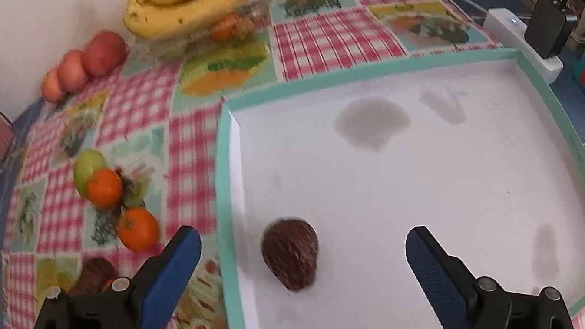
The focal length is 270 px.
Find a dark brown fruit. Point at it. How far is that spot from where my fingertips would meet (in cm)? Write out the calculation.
Where the fingertips would meet: at (303, 228), depth ≈ 12.9 cm
Dark brown fruit: at (291, 259), depth ≈ 14.1 cm
Forward = object depth − fingertip depth = 14.1 − 12.9 = 1.2 cm
Right of the fingertips ≈ -0.7 cm
Down from the fingertips ≈ 2.2 cm
Straight-line distance = √(forward² + right² + down²) = √(1.2² + (-0.7)² + 2.2²) = 2.6 cm
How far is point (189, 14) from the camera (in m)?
0.248
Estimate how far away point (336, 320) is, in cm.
14.1
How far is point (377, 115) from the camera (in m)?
0.207
